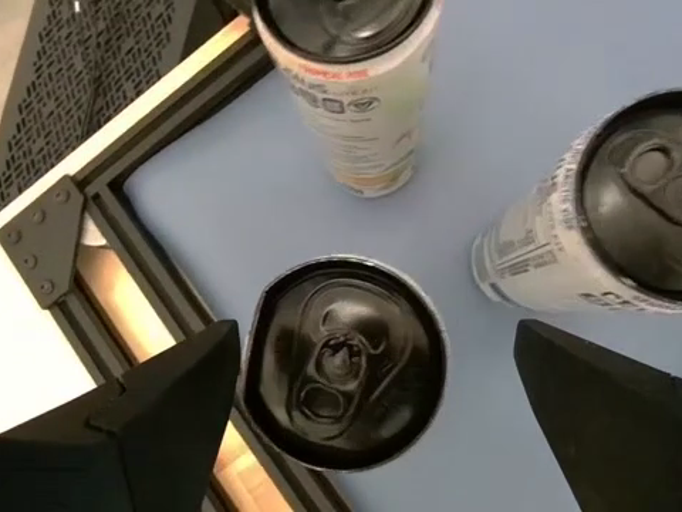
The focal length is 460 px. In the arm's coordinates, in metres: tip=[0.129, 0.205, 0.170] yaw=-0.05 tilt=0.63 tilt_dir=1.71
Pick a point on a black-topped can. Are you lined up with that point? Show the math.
Black-topped can: pixel (344, 363)
Going straight down, the gripper lands at: (377, 340)
Offset right in the picture: about -0.009 m
Offset up in the picture: about -0.005 m
Picture right, in the arm's axes = (cos(yaw), sin(yaw)) = (cos(-0.05), sin(-0.05)) = (0.999, -0.050)
Picture up, in the arm's axes = (-sin(yaw), cos(yaw)) = (0.050, 0.999)
Move = offset right * picture right + offset up * picture up = -0.009 * (0.999, -0.050) + (-0.005) * (0.050, 0.999) = (-0.009, -0.005) m
Target = tip + move = (0.129, 0.205) + (-0.009, -0.005) = (0.120, 0.200) m
Length of the move = sqrt((-0.009)^2 + (-0.005)^2) = 0.010 m
Lined up (within 0.02 m)? 0.010 < 0.02, so yes
